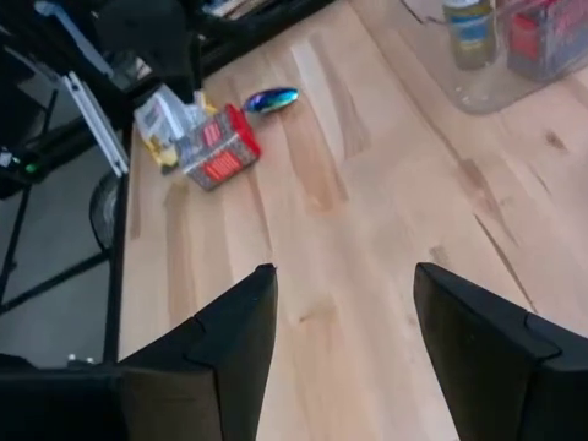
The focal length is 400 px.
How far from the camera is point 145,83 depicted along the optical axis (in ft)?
2.12

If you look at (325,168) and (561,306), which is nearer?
(561,306)

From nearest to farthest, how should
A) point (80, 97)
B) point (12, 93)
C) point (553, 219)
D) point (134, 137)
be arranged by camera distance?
point (553, 219)
point (80, 97)
point (134, 137)
point (12, 93)

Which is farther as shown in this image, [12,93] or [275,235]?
[12,93]

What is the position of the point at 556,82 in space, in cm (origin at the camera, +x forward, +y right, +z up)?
(33.1, 22.9, 12.0)

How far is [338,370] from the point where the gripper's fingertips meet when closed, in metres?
0.21

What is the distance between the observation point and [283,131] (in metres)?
0.46

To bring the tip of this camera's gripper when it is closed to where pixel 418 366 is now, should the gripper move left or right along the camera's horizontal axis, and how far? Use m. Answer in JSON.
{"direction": "right", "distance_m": 0.070}

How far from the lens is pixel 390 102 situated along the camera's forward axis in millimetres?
410

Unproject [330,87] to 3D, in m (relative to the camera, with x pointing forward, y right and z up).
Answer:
(0.465, 0.043, 0.156)

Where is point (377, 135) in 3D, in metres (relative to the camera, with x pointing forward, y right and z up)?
(0.395, 0.084, 0.085)

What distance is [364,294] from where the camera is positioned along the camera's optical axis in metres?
0.32

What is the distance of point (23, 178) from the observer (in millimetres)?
694

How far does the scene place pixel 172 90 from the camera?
38.5cm

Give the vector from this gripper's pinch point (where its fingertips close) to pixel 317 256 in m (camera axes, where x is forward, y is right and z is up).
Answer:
(0.249, 0.005, -0.014)

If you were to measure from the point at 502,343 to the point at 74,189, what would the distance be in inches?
104.06

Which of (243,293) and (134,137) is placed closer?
(243,293)

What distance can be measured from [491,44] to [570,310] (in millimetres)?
242

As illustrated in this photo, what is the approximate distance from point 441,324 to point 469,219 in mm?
238

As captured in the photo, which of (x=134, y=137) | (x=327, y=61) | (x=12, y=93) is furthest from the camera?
(x=12, y=93)

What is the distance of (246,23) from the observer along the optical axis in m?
0.57

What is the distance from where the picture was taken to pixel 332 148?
41.5 centimetres

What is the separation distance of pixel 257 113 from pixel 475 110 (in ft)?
0.86

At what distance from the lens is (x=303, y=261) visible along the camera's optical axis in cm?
36.2

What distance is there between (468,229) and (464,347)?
0.24m

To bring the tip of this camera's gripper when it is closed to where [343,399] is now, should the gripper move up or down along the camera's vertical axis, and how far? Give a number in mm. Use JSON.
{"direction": "down", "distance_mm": 112}
